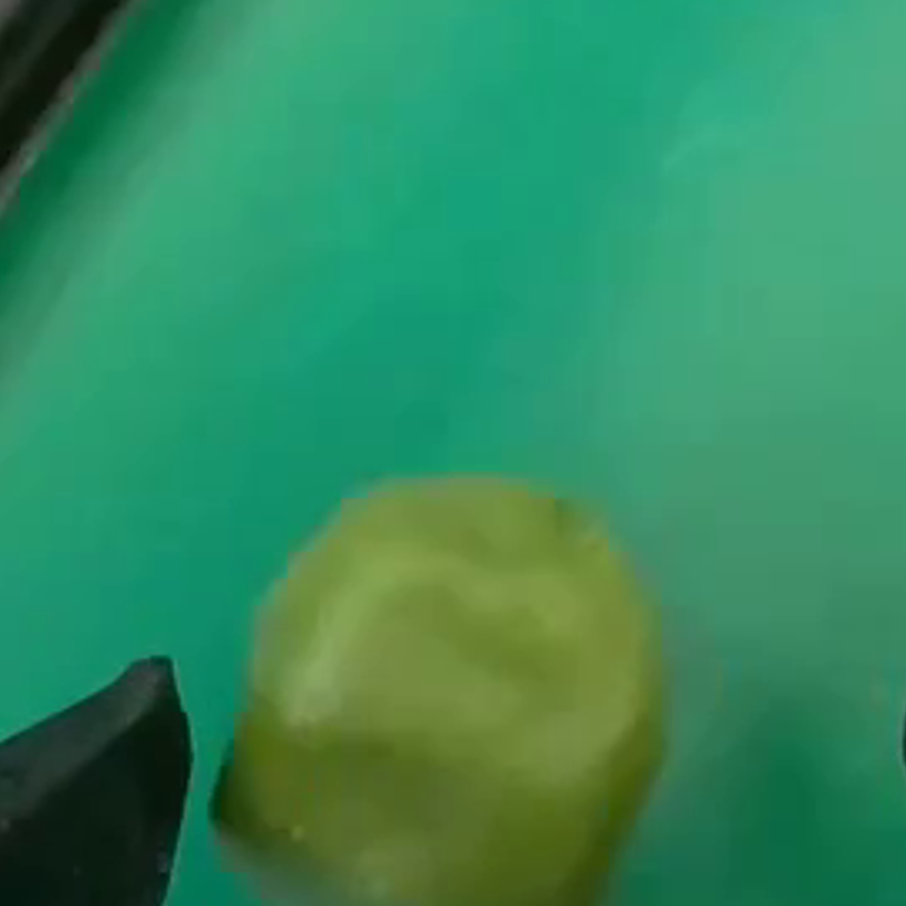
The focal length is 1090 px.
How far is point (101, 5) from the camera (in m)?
0.151
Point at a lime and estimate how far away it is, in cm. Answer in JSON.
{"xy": [446, 730], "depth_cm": 10.1}
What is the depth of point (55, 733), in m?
0.088
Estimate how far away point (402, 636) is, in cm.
10.3
